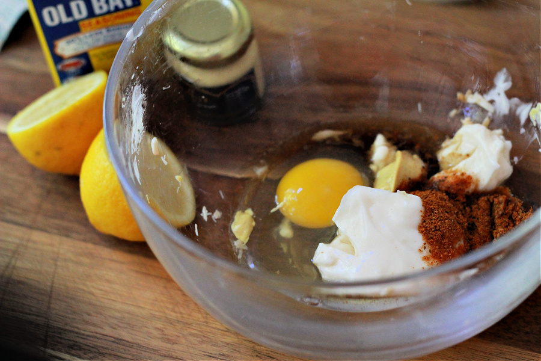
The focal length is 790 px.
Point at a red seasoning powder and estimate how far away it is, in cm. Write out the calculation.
Location: (465, 220)
Endpoints: (419, 232), (530, 209)
Apparent size = √((530 − 419)² + (232 − 209)²) = 113 px
Actual size ≈ 4.9 cm
Depth = focal length × actual size ÷ apparent size = 790 × 4.9 ÷ 113 = 34.3 cm
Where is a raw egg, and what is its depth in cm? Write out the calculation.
Location: (315, 191)
Endpoints: (281, 211), (354, 168)
Apparent size = √((354 − 281)² + (211 − 168)²) = 85 px
Actual size ≈ 4.1 cm
Depth = focal length × actual size ÷ apparent size = 790 × 4.1 ÷ 85 = 38.1 cm
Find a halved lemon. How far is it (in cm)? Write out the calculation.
Location: (60, 124)
Endpoints: (27, 160), (106, 74)
Apparent size = √((106 − 27)² + (160 − 74)²) = 117 px
Actual size ≈ 5.8 cm
Depth = focal length × actual size ÷ apparent size = 790 × 5.8 ÷ 117 = 39.2 cm
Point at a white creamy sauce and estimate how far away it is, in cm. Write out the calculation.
Location: (372, 237)
Endpoints: (320, 272), (422, 204)
Apparent size = √((422 − 320)² + (272 − 204)²) = 123 px
Actual size ≈ 5.2 cm
Depth = focal length × actual size ÷ apparent size = 790 × 5.2 ÷ 123 = 33.4 cm
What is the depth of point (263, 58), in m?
0.405
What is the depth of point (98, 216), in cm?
36.9
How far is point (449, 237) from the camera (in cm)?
33.2
